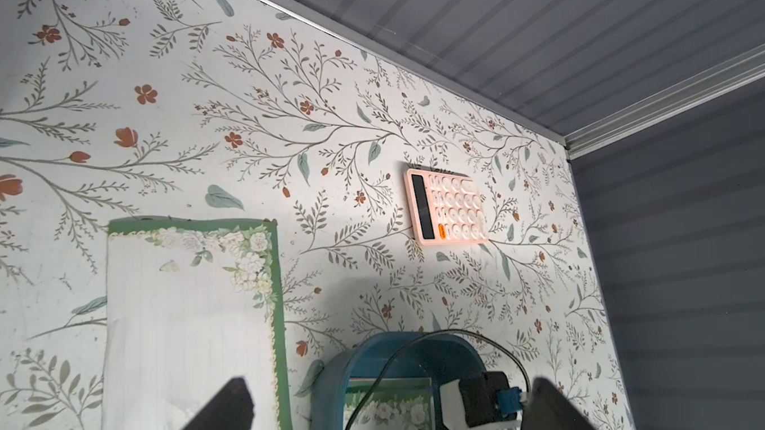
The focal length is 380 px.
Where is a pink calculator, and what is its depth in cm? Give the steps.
Location: (445, 201)
Endpoints: (441, 173), (451, 243)
Apparent size = √((451 - 441)² + (243 - 173)²) = 71 px
Real size ≈ 8.3 cm
Depth = focal length · real size / apparent size = 380 · 8.3 / 71 = 44.4 cm
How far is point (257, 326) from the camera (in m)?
0.304
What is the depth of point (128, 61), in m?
0.307
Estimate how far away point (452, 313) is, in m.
0.437
